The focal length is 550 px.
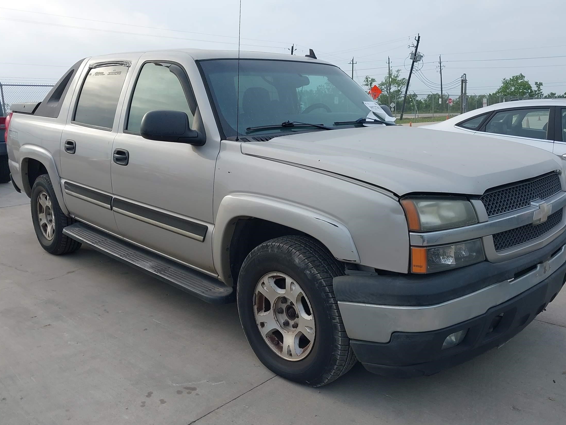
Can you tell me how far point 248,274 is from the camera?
121 inches

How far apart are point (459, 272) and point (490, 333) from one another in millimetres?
439

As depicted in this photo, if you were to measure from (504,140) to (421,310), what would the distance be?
1.71 meters

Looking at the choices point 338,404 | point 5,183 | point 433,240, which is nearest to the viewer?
point 433,240

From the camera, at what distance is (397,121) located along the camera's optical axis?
42423mm

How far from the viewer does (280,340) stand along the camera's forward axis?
313 centimetres

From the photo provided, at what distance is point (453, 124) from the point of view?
280 inches

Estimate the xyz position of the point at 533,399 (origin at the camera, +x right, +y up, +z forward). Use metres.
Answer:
(1.30, -0.97, 2.85)

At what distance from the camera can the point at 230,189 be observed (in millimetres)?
3137

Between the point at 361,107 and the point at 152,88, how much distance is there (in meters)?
1.55

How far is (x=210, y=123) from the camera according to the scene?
336 cm

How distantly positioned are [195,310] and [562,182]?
2.65m

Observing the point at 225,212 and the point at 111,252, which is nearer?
the point at 225,212

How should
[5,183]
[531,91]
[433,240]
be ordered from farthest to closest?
[531,91] > [5,183] > [433,240]

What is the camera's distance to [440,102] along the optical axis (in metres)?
49.0

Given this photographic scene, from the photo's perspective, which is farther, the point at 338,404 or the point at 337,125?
the point at 337,125

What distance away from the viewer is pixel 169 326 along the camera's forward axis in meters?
3.83

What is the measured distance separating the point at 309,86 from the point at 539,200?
1.80 meters

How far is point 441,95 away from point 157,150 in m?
47.5

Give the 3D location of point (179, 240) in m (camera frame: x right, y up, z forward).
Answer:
(-0.68, -0.18, 3.61)

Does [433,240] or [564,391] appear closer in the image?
[433,240]

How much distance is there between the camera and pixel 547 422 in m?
2.65

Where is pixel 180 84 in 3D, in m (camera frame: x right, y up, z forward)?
(-0.69, 0.86, 3.66)
